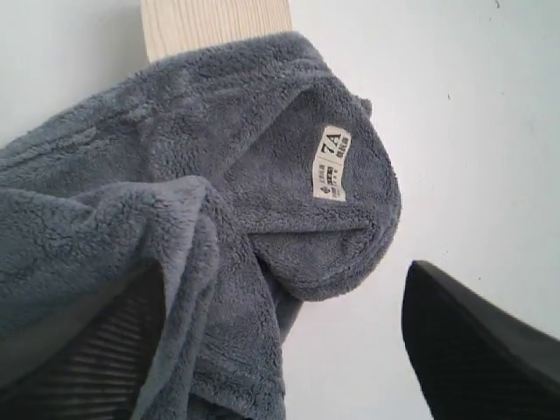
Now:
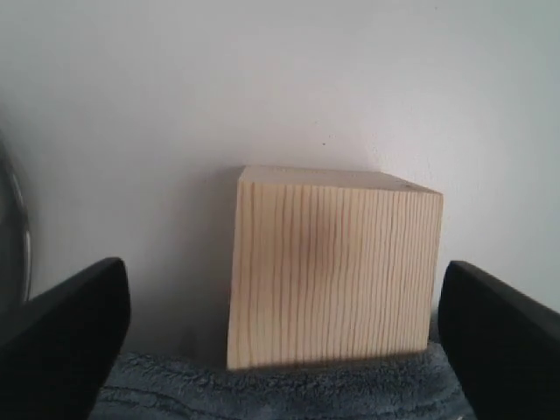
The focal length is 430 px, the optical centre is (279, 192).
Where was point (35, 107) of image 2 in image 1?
out of view
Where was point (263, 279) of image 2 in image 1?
out of view
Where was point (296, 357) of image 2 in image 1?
[199, 47]
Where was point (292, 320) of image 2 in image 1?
[192, 23]
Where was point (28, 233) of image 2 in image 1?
out of view
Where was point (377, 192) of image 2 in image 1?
out of view
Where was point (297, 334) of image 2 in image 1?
[198, 32]
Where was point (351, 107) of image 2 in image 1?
out of view
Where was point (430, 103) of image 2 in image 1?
out of view
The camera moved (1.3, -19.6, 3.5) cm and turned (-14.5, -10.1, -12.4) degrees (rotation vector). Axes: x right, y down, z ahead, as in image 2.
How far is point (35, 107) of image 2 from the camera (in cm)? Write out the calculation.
Same point in image 1: out of view, so can't triangulate
Depth by eye ≈ 23.0 cm
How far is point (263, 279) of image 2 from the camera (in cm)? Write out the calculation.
Same point in image 1: out of view, so can't triangulate
Depth by eye ≈ 16.3 cm
